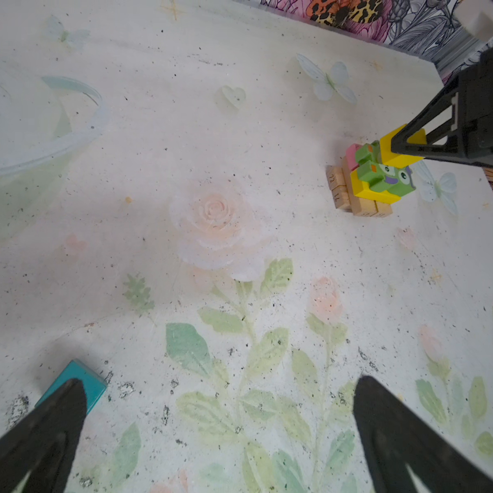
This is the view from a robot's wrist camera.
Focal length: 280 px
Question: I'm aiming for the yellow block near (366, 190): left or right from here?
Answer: Easy: right.

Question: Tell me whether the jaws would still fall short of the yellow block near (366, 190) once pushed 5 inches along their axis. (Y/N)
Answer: Y

